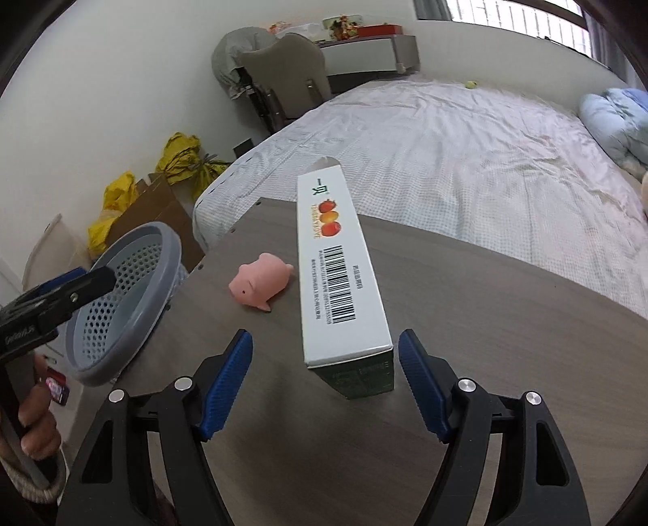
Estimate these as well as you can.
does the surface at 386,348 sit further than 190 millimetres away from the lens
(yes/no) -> no
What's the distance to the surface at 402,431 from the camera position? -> around 120 millimetres
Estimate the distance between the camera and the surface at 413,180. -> around 398 millimetres
